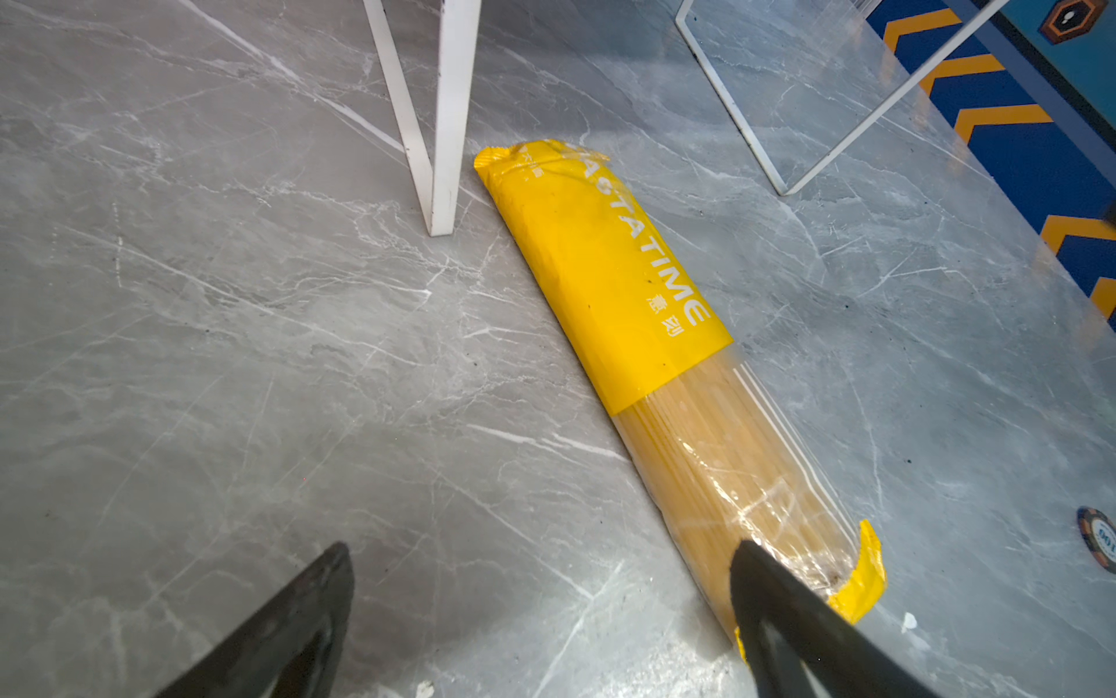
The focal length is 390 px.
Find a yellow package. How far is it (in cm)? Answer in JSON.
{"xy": [722, 459], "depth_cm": 17.7}
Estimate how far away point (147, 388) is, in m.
0.150
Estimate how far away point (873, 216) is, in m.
0.355
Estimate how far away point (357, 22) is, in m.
0.258
